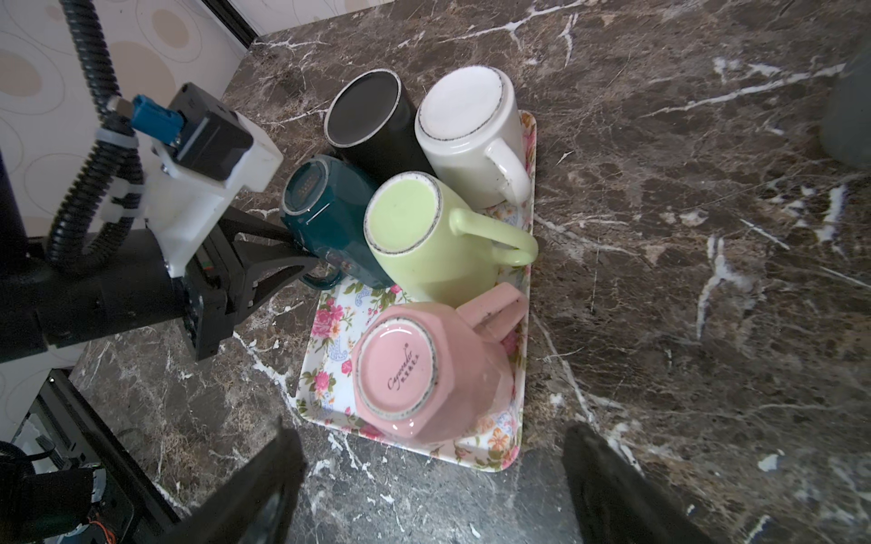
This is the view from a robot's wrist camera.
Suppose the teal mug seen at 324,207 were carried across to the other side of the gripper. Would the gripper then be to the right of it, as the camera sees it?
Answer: no
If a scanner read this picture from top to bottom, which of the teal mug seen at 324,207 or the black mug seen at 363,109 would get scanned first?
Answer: the black mug
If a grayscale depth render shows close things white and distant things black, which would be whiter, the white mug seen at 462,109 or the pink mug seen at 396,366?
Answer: the pink mug
